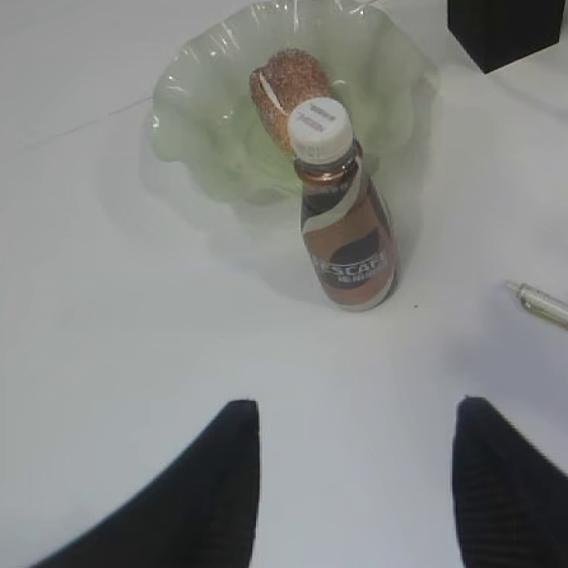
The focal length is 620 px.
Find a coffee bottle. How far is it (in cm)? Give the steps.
Position in the image: (344, 215)
Edges: (300, 217), (376, 191)
Apparent size = sqrt((376 - 300)^2 + (217 - 191)^2) = 80 px
Real size: about 4.6 cm
Depth = focal length * real size / apparent size = 620 * 4.6 / 80 = 35.6 cm
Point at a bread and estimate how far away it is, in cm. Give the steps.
Position in the image: (289, 79)
Edges: (264, 125), (310, 54)
Apparent size = sqrt((310 - 264)^2 + (125 - 54)^2) = 85 px
Real size: about 6.6 cm
Depth = focal length * real size / apparent size = 620 * 6.6 / 85 = 48.1 cm
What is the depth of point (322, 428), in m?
0.401
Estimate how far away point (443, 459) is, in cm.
37.9
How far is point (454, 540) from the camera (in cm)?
35.6
